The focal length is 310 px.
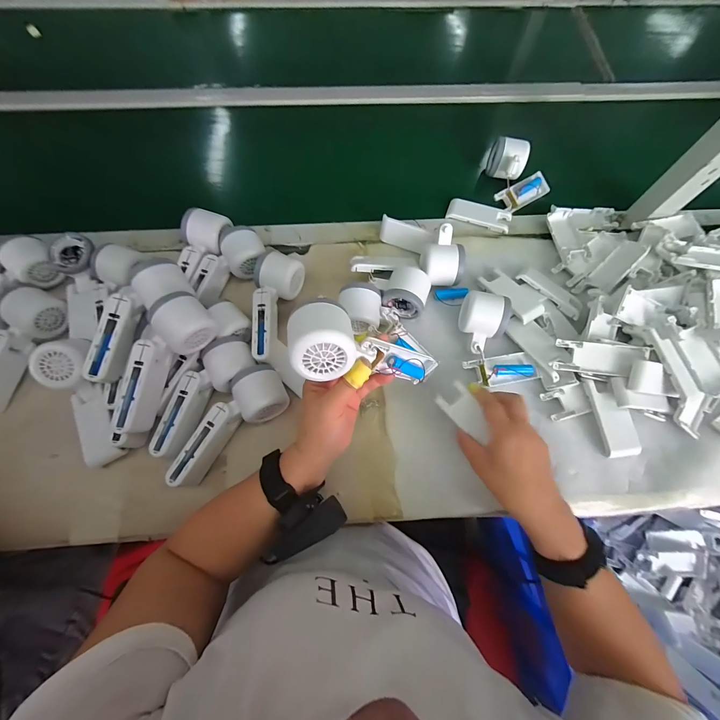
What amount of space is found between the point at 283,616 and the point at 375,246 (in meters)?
0.46

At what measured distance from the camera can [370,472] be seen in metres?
0.39

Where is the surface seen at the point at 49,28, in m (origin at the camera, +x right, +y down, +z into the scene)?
(-0.625, -0.667, 0.633)

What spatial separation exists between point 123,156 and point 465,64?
88.2 cm

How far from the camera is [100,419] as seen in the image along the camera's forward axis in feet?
1.23

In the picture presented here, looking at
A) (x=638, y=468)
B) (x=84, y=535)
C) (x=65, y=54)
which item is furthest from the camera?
(x=65, y=54)

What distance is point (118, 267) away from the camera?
433mm

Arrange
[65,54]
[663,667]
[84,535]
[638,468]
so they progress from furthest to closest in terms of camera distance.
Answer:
[65,54]
[638,468]
[84,535]
[663,667]

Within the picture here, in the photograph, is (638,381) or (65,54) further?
(65,54)

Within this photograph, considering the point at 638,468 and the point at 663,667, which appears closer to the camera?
the point at 663,667

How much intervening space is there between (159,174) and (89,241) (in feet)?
2.00

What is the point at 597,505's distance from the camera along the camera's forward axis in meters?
0.38

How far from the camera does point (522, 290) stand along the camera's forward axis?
0.46 meters

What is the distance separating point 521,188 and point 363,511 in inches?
21.91

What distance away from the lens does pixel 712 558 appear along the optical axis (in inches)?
19.15

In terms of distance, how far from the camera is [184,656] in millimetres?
215

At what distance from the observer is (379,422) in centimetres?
41.2

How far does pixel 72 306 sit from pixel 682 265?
33.01 inches

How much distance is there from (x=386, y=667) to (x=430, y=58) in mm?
1162

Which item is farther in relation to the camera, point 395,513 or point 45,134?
point 45,134

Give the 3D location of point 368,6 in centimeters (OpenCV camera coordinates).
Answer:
(1.9, -81.6, 72.5)

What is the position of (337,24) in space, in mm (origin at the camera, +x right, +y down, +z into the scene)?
(-56, -821, 769)

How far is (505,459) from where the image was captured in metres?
0.32
